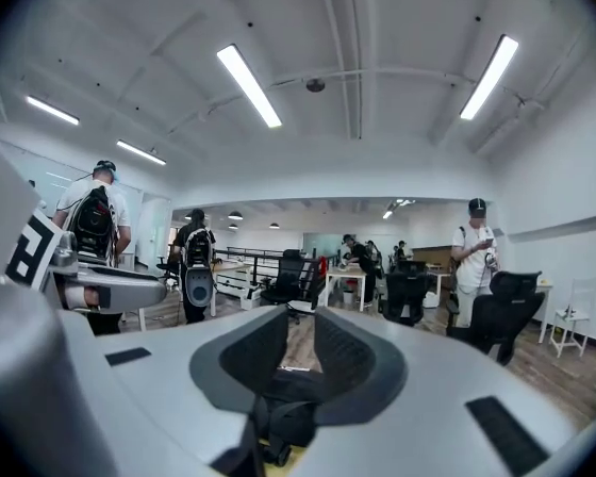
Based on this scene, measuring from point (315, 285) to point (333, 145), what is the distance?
2889 mm

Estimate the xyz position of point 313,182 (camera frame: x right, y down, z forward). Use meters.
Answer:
(0.306, -1.117, 3.061)

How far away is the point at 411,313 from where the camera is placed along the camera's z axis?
1.560 metres

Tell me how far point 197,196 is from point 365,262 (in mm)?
4752

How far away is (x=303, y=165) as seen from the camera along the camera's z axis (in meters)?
3.151

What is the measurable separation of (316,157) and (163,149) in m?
4.243

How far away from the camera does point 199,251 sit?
5.846 ft

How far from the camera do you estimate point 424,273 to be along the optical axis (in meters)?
1.429

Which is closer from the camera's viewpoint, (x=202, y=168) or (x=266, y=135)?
(x=266, y=135)

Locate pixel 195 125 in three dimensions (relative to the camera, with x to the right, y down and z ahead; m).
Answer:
(-2.406, -2.559, 2.824)

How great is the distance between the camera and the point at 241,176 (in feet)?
11.840

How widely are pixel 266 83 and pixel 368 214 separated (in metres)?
4.596

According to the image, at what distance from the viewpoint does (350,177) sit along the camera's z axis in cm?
284.3

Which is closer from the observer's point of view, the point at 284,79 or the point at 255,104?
the point at 255,104

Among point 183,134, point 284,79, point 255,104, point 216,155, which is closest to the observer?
point 255,104

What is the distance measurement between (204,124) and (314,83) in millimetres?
2952

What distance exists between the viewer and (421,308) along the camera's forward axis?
1.571 meters

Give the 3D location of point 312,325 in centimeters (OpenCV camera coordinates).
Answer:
(22.2, 140.4, 242.7)

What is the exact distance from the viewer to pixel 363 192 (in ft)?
9.015

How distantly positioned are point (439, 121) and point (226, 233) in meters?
7.167

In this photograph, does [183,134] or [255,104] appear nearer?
[255,104]

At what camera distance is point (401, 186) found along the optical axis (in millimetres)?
2537

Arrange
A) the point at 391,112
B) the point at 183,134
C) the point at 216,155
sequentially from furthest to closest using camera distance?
the point at 216,155 → the point at 183,134 → the point at 391,112
